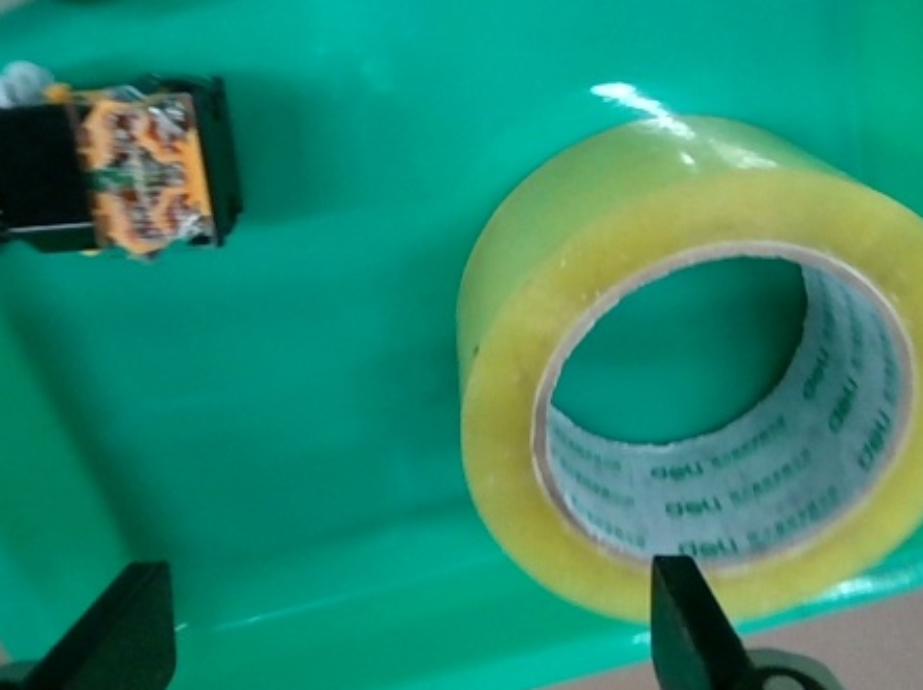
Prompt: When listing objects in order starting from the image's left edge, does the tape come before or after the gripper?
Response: After

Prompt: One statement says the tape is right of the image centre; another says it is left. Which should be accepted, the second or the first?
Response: The first

